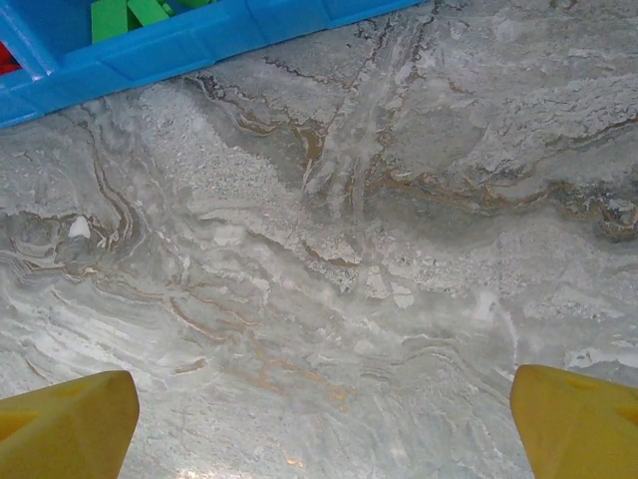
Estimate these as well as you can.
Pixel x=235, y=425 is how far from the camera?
I'd estimate 24.6 centimeters.
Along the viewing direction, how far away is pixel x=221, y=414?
The depth is 25.0 centimeters.
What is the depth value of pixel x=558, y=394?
7.6 centimeters, roughly.
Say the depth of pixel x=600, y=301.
20.6 centimeters from the camera.
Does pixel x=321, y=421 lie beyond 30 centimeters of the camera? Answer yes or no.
No.
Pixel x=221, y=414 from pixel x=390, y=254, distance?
It comes to 14.9 centimeters.
